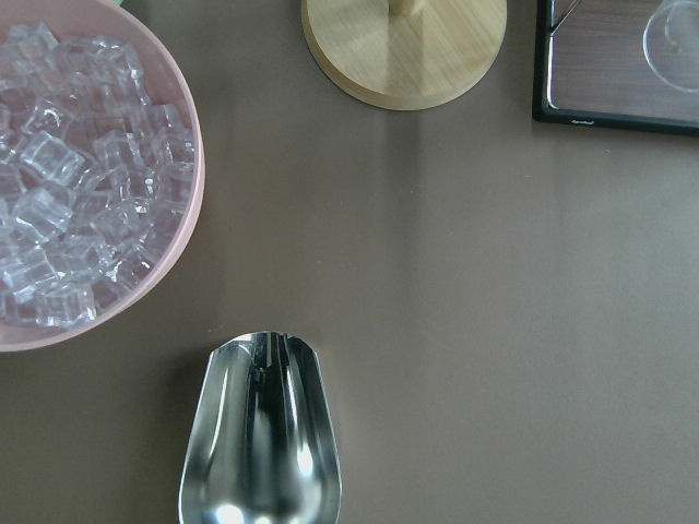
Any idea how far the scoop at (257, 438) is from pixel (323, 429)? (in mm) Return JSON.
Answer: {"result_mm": 42}
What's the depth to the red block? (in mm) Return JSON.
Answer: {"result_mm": null}
